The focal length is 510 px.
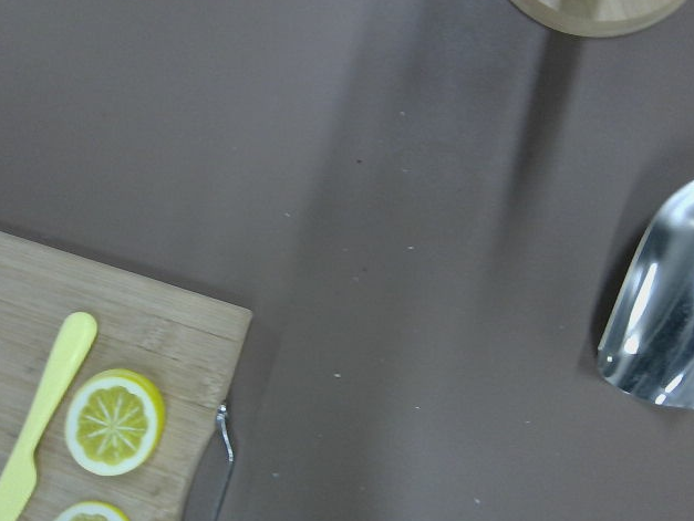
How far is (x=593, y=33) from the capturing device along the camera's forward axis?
0.34 metres

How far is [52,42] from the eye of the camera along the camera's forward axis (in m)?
0.37

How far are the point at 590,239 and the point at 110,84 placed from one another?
13.68 inches

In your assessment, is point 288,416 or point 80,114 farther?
point 80,114

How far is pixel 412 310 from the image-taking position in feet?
1.10

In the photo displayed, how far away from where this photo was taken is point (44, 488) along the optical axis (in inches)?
12.87

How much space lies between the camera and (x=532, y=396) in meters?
0.33

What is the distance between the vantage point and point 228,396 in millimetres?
339

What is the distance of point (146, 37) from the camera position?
36.7cm

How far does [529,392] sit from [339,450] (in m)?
0.13

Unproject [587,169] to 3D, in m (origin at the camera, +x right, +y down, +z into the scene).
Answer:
(0.158, -0.060, 0.336)

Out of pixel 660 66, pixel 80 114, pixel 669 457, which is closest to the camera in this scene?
pixel 669 457

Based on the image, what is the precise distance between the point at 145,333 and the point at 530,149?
28.0 centimetres

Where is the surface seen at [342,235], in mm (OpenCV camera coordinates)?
(-3, -17, 344)

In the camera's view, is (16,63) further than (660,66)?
Yes

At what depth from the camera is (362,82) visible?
13.87 inches

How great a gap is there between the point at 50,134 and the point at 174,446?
0.771ft

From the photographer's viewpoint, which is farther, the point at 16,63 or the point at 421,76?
the point at 16,63

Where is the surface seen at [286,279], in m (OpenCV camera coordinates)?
(-0.041, 0.013, 0.344)

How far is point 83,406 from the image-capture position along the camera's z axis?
314 millimetres

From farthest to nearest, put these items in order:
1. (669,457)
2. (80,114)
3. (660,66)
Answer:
(80,114) > (660,66) > (669,457)

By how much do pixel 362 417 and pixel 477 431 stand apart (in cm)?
7.4

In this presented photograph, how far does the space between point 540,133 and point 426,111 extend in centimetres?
7.7
